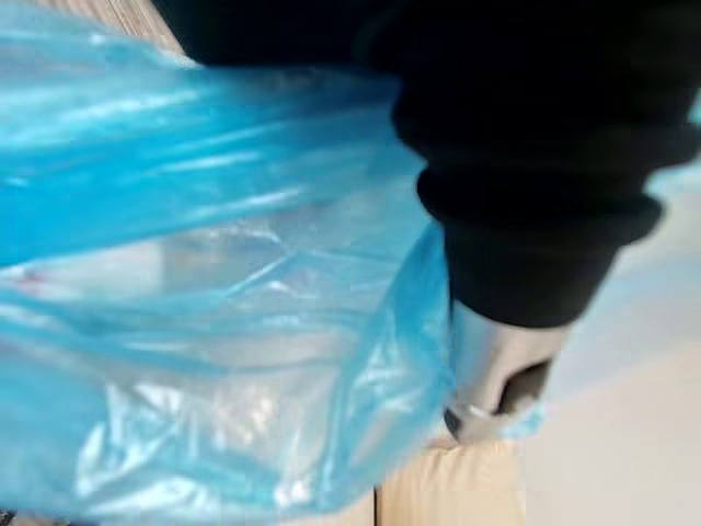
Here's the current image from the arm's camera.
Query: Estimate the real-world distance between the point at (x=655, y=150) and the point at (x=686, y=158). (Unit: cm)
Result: approximately 1.8 centimetres
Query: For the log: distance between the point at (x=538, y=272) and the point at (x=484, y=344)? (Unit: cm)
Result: approximately 5.9 centimetres
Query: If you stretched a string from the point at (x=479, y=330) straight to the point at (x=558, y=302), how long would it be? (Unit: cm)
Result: approximately 4.4 centimetres
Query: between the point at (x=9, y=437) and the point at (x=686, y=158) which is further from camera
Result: the point at (x=9, y=437)
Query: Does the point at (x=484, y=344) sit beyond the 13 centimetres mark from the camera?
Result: yes
